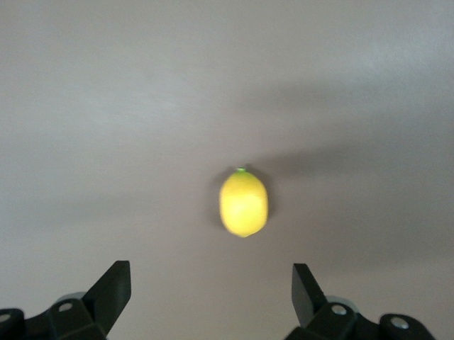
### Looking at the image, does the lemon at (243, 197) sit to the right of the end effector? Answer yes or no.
yes

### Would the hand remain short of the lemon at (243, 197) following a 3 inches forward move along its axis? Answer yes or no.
yes

